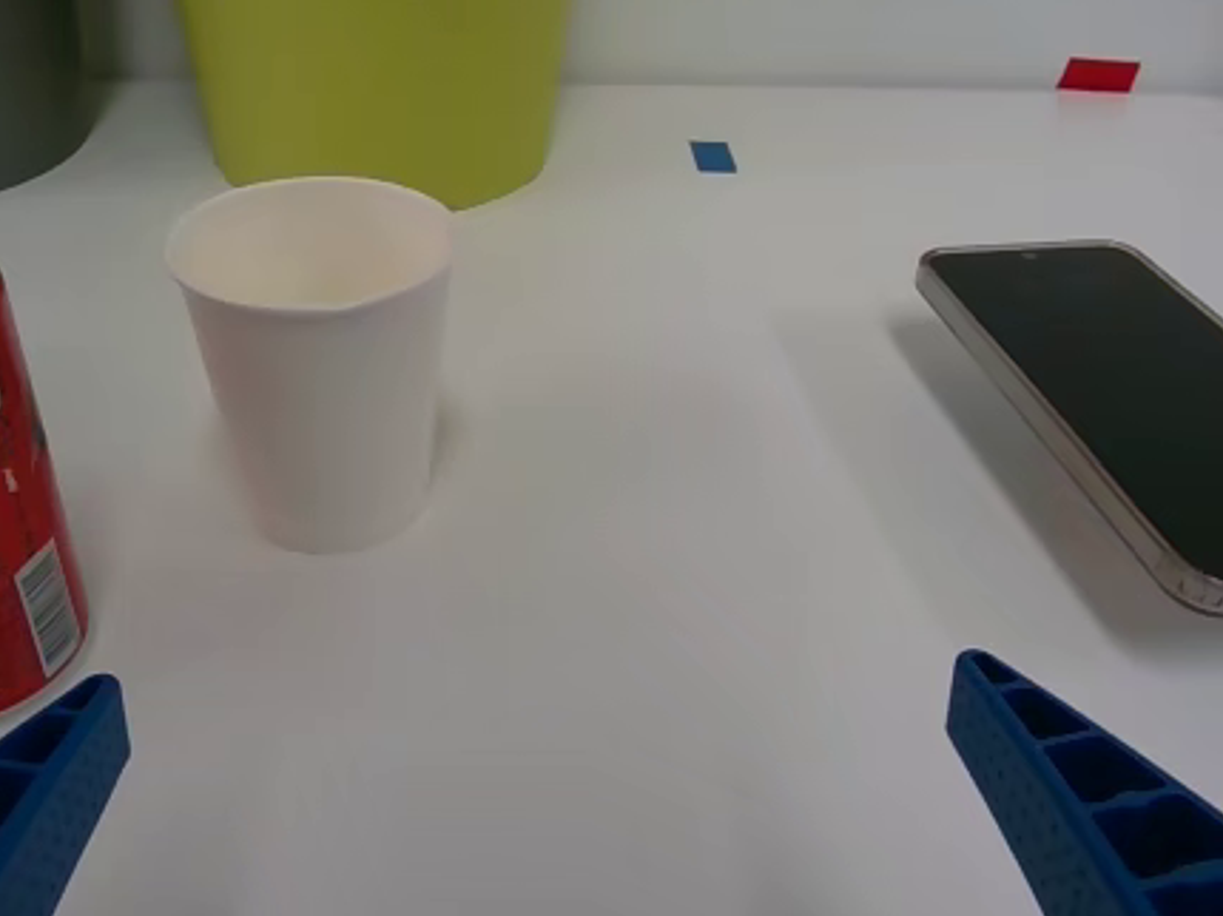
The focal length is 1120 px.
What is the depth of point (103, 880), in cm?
22.0
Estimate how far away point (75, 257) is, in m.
0.436
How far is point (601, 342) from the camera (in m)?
0.394
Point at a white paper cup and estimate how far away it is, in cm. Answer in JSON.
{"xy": [322, 342], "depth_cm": 25.2}
